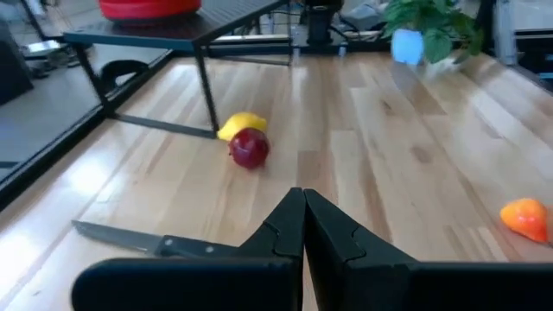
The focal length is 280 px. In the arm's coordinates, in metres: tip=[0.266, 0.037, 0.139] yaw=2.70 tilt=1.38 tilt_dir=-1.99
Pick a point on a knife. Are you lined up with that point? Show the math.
Knife: at (158, 245)
Spot straight below the gripper: below the image
Offset right in the image ≈ -0.126 m
Offset up in the image ≈ 0.086 m
Image right, in the arm's axes = (cos(yaw), sin(yaw)) = (cos(2.70), sin(2.70)) = (-0.904, 0.427)
Image up, in the arm's axes = (-sin(yaw), cos(yaw)) = (-0.427, -0.904)
Move = offset right × image right + offset up × image up = -0.126 × (-0.904, 0.427) + 0.086 × (-0.427, -0.904) = (0.077, -0.132) m
New position = tip + move = (0.266, 0.037) + (0.077, -0.132) = (0.343, -0.095) m
Distance to move = √(0.077² + (-0.132)²) = 0.153 m
Lined up (within 0.02 m)? 0.153 ≥ 0.02, so no
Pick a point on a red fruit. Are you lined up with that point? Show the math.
Red fruit: at (248, 145)
Spot straight below the gripper: below the image
Offset right in the image ≈ -0.052 m
Offset up in the image ≈ 0.200 m
Image right, in the arm's axes = (cos(yaw), sin(yaw)) = (cos(2.70), sin(2.70)) = (-0.904, 0.427)
Image up, in the arm's axes = (-sin(yaw), cos(yaw)) = (-0.427, -0.904)
Move = offset right × image right + offset up × image up = -0.052 × (-0.904, 0.427) + 0.200 × (-0.427, -0.904) = (-0.038, -0.203) m
New position = tip + move = (0.266, 0.037) + (-0.038, -0.203) = (0.228, -0.166) m
Distance to move = √((-0.038)² + (-0.203)²) = 0.207 m
Lined up (within 0.02 m)? 0.207 ≥ 0.02, so no
